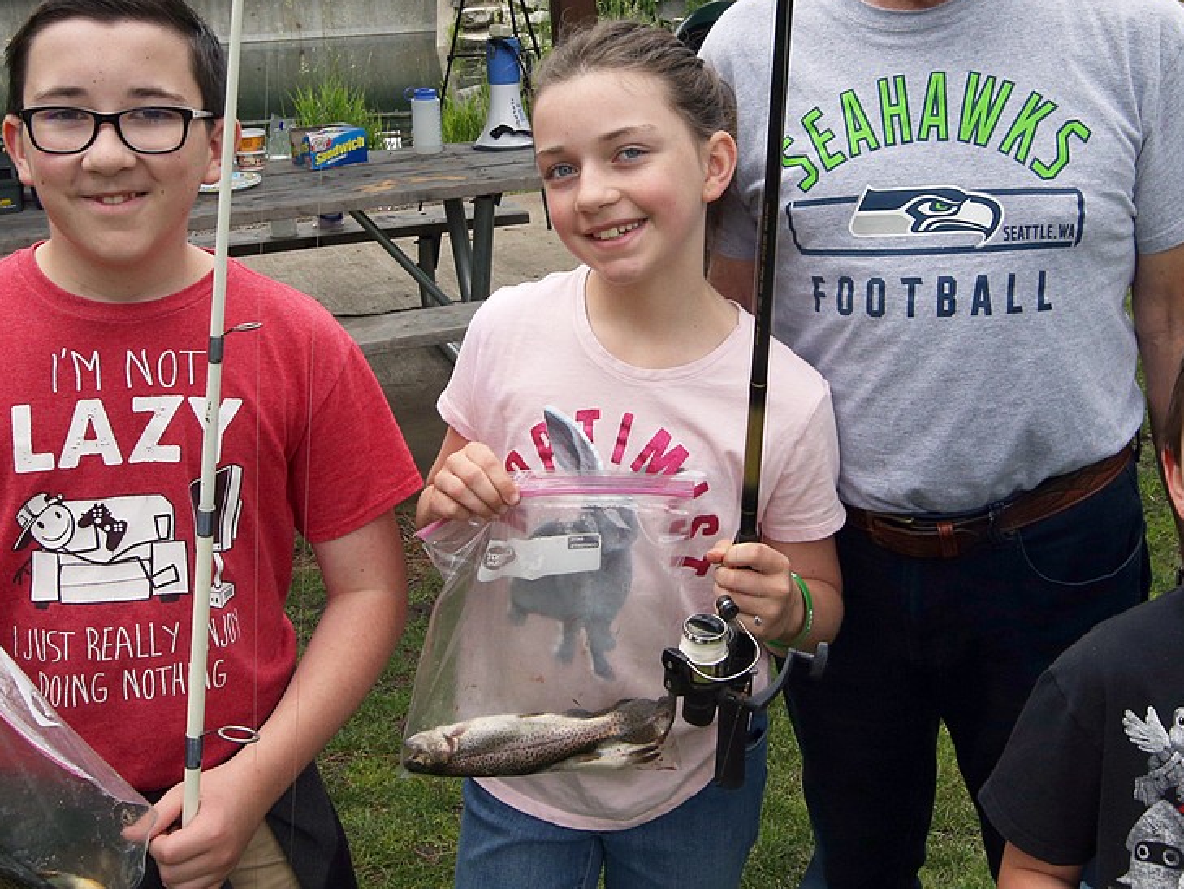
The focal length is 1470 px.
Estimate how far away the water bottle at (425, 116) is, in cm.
592.2
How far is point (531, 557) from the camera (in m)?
1.589
